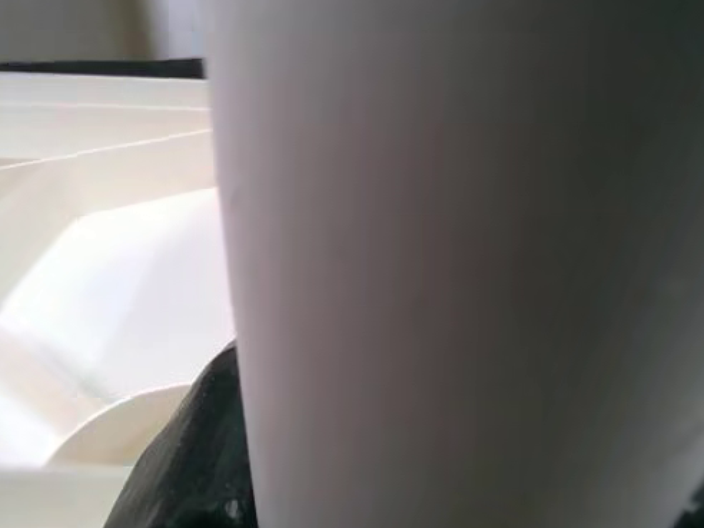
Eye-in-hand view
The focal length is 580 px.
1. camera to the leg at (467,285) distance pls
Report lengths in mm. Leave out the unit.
46
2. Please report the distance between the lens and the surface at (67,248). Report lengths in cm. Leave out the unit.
22.4
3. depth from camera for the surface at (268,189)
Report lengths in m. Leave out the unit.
0.051
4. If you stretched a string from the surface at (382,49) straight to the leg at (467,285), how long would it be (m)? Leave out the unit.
0.019
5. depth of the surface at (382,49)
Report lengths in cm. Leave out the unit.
4.2
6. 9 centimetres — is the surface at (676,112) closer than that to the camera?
Yes.
